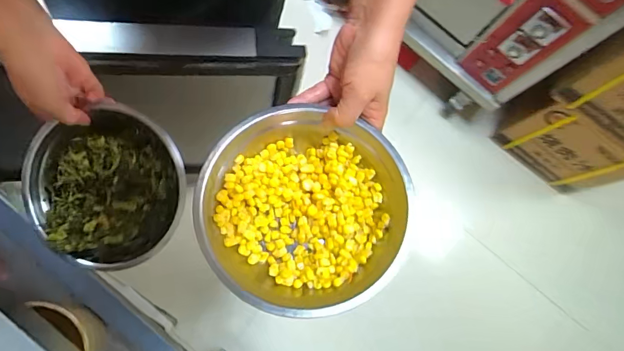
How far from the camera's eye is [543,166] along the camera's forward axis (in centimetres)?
133.1

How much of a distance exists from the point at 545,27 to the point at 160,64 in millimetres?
940

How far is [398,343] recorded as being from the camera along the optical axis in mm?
1482

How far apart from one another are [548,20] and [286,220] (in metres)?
0.941

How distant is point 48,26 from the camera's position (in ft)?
1.177

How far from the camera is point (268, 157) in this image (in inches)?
14.78

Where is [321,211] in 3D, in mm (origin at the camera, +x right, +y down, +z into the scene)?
(10, 34, 360)

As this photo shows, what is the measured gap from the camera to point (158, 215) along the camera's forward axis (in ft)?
1.478

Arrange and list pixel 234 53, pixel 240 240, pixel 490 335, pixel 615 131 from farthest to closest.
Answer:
1. pixel 490 335
2. pixel 615 131
3. pixel 234 53
4. pixel 240 240

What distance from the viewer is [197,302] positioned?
42.80 inches

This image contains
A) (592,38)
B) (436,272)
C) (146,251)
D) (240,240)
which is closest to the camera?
(240,240)

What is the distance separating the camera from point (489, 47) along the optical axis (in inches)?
42.58

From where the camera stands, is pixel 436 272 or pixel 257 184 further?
pixel 436 272

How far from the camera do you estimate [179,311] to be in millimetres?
1073

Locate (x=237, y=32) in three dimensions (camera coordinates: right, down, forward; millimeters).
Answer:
(-98, -189, 498)

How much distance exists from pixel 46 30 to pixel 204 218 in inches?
9.44

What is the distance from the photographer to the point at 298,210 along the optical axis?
0.362m

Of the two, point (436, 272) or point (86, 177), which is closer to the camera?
point (86, 177)

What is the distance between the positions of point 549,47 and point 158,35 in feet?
3.392

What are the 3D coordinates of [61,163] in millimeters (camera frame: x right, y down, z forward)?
(-298, -14, 448)

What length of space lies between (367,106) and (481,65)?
957mm

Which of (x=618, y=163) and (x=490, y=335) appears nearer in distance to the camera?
(x=618, y=163)

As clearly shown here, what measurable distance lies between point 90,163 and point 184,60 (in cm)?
17.3
